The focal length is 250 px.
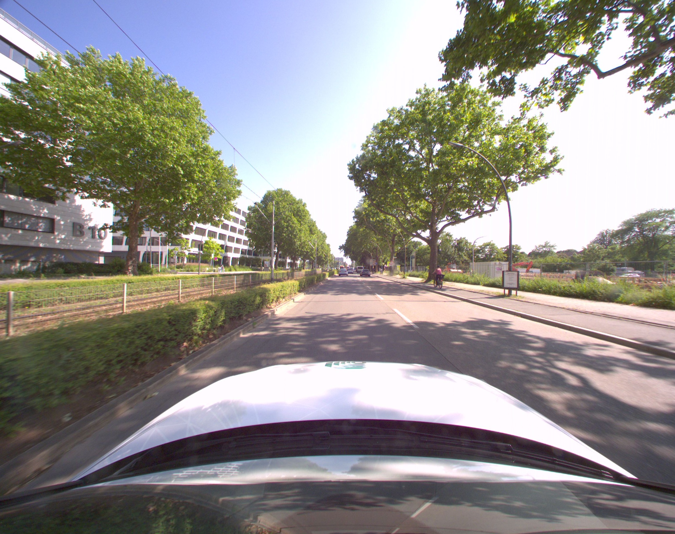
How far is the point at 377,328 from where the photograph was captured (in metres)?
6.51

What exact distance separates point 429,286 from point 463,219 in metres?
8.19

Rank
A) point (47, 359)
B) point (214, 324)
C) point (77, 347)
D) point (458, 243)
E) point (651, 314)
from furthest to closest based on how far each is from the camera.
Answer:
point (458, 243) → point (651, 314) → point (214, 324) → point (77, 347) → point (47, 359)

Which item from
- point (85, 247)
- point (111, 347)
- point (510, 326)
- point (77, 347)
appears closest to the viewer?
point (77, 347)

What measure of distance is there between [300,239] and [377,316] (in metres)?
67.8

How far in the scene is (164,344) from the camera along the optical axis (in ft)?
12.4

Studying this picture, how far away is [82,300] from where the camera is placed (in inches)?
371

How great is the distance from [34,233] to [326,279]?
3159 cm

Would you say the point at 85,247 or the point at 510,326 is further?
the point at 85,247

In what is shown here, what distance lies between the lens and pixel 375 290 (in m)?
17.8

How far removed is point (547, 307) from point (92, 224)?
46.8 m

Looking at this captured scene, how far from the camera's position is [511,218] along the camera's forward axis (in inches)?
532

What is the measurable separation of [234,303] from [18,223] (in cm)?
3652

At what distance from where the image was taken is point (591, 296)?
12172 millimetres

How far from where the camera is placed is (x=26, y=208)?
1028 inches

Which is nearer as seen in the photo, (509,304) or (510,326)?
(510,326)

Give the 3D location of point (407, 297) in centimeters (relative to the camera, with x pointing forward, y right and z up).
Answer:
(1387, 359, -174)

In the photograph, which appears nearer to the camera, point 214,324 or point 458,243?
point 214,324

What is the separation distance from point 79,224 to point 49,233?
318 centimetres

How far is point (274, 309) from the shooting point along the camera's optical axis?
355 inches

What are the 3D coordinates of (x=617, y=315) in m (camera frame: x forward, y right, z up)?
(7.80, 8.50, -1.53)

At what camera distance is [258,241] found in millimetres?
70288

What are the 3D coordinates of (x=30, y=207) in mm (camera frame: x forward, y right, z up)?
(26429, -32627, 5939)
